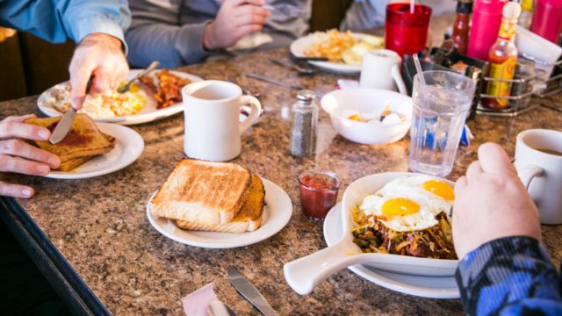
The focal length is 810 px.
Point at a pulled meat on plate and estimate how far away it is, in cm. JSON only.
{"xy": [406, 240], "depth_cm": 86.0}
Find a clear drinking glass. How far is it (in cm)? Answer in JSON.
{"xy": [438, 120], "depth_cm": 108.8}
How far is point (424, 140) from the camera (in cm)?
109.5
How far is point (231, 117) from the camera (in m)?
1.068
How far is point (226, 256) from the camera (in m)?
0.895
